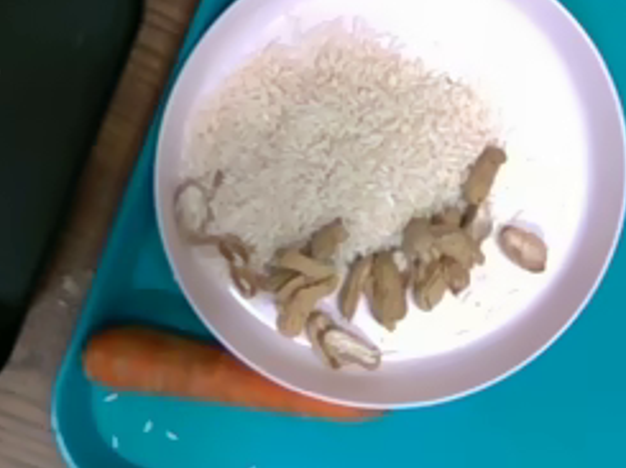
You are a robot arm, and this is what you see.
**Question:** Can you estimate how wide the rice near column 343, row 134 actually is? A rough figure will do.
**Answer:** 4 in

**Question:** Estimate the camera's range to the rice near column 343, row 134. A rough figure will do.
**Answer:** 13 in

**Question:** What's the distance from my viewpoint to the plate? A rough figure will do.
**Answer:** 13 in

